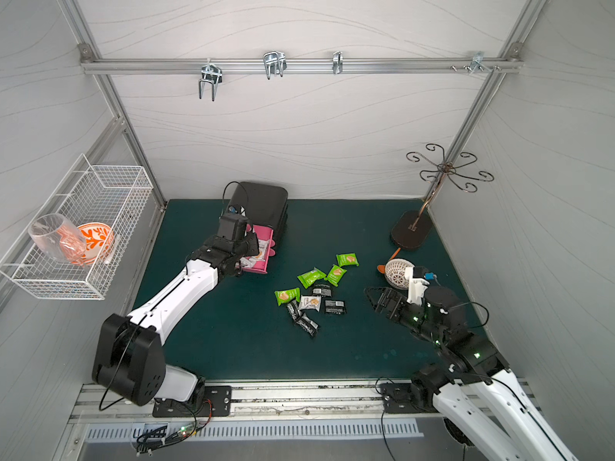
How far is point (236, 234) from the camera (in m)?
0.662
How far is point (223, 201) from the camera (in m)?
0.656
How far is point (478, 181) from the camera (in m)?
0.841
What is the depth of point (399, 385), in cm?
77.2
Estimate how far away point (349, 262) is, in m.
1.034
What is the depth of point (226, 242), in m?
0.649
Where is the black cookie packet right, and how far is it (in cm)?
(335, 307), 91.4 cm
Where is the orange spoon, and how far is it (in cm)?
(381, 268), 100.5 cm
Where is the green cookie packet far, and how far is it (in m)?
(344, 259), 1.036 m
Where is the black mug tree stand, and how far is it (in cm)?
(412, 230), 112.3 cm
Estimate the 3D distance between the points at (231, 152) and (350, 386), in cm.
88.1
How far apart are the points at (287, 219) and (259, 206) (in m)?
0.182
